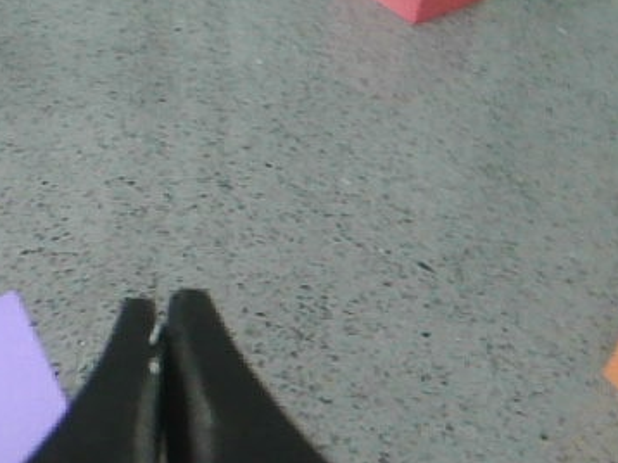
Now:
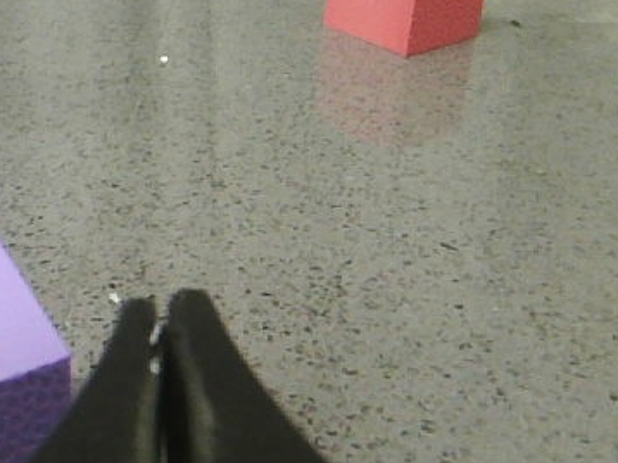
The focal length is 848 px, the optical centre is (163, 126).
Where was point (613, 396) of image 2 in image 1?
[543, 435]
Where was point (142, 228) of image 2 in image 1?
[155, 235]
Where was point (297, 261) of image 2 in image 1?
[290, 278]
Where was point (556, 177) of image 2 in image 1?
[534, 186]
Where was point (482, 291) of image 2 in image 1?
[448, 318]
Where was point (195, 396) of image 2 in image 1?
on the gripper
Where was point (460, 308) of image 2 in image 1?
[426, 336]
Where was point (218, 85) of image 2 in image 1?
[230, 58]
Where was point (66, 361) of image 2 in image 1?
out of view
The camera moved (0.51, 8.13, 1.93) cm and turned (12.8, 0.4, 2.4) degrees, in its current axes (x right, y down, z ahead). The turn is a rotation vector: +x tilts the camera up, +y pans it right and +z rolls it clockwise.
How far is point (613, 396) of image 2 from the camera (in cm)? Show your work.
Same point in image 1: (543, 435)
Lens distortion: small
Corrected for the turn = (543, 435) rotated by (-12.8, -0.4, -2.4) degrees = (597, 652)
Parallax in y = 652 - 396 = 256 px
Pixels from centre = 652 - 126 = 526 px
Depth = (focal length × move down - pixels from centre × move ahead) / parallax = (848 × 8.13 - 526 × 1.93) / 256 = (6894.24 - 1015.18) / 256 = 5879.06 / 256 = 23.0 cm
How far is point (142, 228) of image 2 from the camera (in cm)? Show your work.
Same point in image 1: (155, 235)
Lens distortion: small
Corrected for the turn = (155, 235) rotated by (-12.8, -0.4, -2.4) degrees = (157, 437)
Parallax in y = 437 - 228 = 209 px
Pixels from centre = 437 - 126 = 311 px
Depth = (focal length × move down - pixels from centre × move ahead) / parallax = (848 × 8.13 - 311 × 1.93) / 209 = (6894.24 - 600.23) / 209 = 6294.01 / 209 = 30.1 cm
